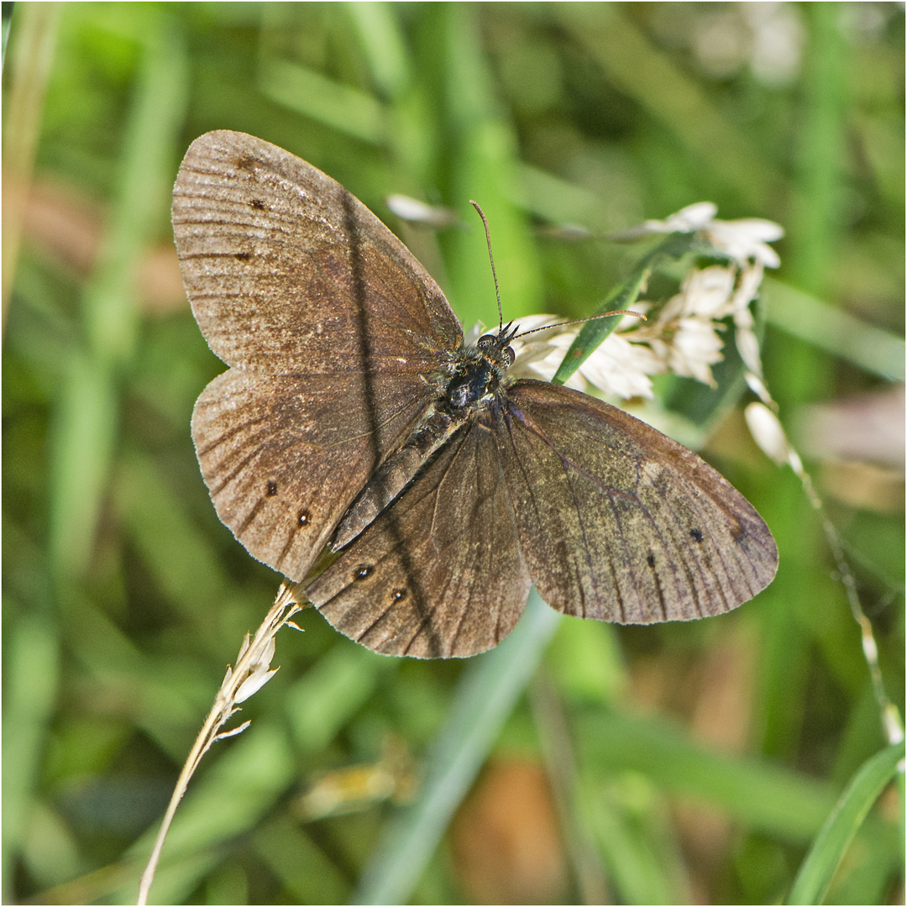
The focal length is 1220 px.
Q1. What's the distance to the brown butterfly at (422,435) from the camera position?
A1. From the viewpoint of this photo, the brown butterfly at (422,435) is 80 mm away.

